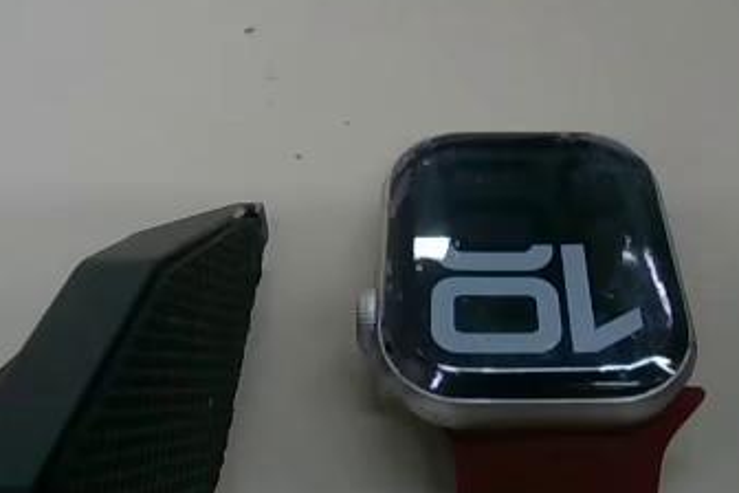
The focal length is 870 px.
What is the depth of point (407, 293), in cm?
9.2
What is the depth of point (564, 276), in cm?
9.6
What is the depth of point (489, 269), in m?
0.10
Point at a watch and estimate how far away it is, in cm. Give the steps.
Position in the image: (522, 322)
Edge pixels: (401, 404), (698, 404)
Apparent size = 698 - 401 = 297 px
Actual size ≈ 3.4 cm
Depth = focal length × actual size / apparent size = 870 × 3.4 / 297 = 10.0 cm
